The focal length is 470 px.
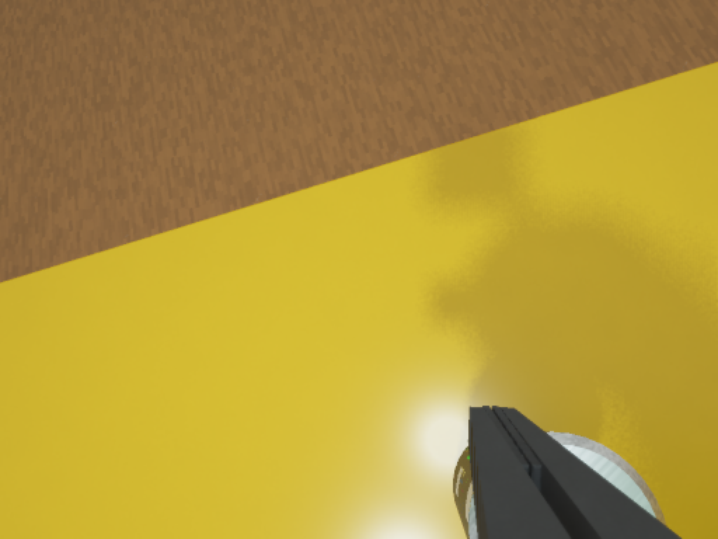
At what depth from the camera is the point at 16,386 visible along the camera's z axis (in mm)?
337

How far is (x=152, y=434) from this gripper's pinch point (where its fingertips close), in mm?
257

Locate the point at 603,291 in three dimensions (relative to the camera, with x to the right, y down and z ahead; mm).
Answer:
(157, 14, 300)

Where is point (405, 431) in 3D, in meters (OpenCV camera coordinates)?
(0.029, 0.100, 0.291)

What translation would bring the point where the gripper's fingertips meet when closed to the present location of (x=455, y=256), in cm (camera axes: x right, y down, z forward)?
(2.8, -5.3, 18.6)

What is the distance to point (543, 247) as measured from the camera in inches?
12.39

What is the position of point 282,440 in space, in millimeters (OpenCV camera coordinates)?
(-49, 109, 299)

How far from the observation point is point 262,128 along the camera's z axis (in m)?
1.302

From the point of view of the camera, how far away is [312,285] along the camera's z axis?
1.080 ft

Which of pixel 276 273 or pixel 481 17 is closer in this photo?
pixel 276 273

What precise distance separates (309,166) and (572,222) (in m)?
0.995

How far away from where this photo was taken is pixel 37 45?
152.9 cm

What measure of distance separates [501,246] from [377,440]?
0.495 feet

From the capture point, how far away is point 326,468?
0.291 metres

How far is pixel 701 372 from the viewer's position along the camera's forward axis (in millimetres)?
278

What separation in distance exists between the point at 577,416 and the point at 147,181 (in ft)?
4.225

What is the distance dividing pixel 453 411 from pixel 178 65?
1459mm

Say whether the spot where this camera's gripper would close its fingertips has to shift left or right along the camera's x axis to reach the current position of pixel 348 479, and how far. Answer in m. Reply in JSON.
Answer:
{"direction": "left", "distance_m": 0.044}

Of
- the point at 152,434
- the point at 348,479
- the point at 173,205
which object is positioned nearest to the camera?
the point at 348,479

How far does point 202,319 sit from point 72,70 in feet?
5.030

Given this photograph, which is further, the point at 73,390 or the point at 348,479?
the point at 73,390

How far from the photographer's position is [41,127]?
1.417 meters

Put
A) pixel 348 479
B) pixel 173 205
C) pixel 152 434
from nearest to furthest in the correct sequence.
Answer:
pixel 348 479, pixel 152 434, pixel 173 205

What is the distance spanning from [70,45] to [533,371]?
1.777 metres

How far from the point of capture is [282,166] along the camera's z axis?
1254mm

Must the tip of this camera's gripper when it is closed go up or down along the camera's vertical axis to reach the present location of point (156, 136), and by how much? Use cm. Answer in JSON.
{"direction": "up", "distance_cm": 42.4}
